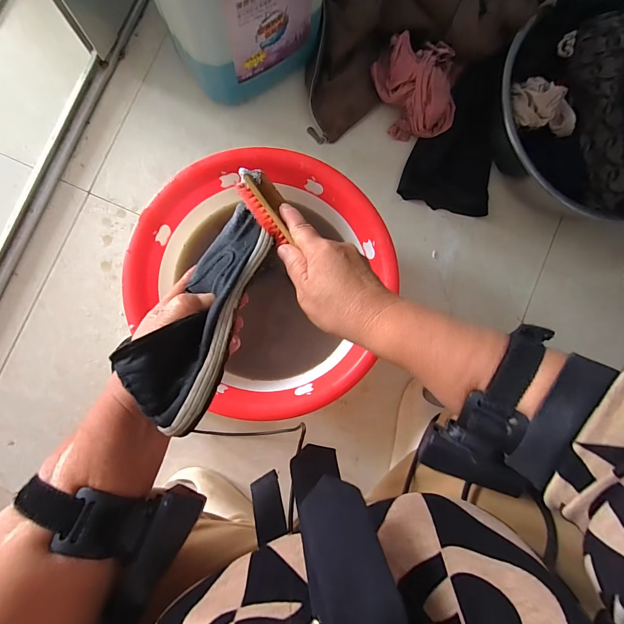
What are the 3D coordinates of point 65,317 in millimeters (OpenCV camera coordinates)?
(-421, 9, 567)

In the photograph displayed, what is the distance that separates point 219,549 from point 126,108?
0.680 m

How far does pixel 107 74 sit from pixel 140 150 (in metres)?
0.137

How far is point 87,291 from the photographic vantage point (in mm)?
568

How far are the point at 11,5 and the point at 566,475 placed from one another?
3.203 feet

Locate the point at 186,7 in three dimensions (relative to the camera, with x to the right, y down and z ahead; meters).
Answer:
(-0.151, -0.365, 0.398)

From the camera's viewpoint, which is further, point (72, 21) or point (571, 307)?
point (571, 307)

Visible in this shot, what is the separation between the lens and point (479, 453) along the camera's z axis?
0.235 meters

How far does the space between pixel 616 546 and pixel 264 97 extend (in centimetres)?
71.1

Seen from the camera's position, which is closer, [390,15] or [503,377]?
[503,377]

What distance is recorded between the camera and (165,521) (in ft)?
0.790

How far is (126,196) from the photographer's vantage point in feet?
1.896

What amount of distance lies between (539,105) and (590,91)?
3.61 inches

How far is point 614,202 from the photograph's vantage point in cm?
52.0

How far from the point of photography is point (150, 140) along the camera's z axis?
58.1 centimetres

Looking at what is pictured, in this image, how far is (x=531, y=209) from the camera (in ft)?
2.044

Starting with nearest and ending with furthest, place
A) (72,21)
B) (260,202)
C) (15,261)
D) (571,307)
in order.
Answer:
(260,202) < (72,21) < (15,261) < (571,307)

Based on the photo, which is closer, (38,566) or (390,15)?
(38,566)

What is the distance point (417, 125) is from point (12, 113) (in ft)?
2.306

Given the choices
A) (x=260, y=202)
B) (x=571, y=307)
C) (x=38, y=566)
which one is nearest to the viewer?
(x=38, y=566)

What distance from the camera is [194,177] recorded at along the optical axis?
0.460 meters

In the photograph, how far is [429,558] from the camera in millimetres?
178

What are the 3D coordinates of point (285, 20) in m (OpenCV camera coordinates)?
(-0.038, -0.415, 0.472)
